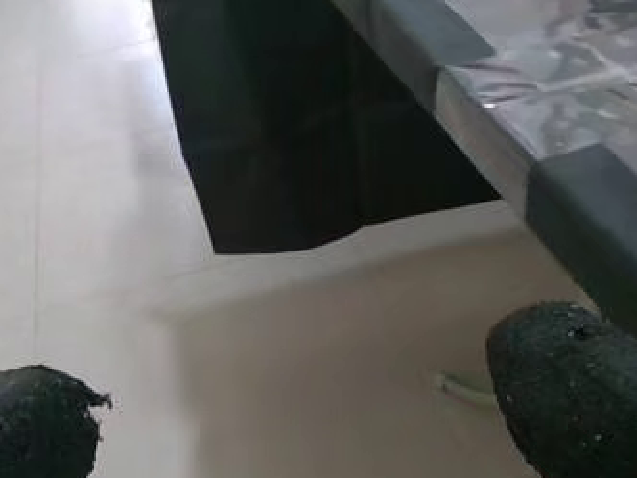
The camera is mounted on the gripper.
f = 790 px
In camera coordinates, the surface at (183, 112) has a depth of 36.1 in.
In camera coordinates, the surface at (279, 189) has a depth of 37.7 in.
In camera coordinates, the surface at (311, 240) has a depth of 40.5 in.
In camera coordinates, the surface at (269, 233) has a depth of 39.7 in.
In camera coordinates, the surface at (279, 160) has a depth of 36.7 in.
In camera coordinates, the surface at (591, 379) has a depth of 3.2 in.
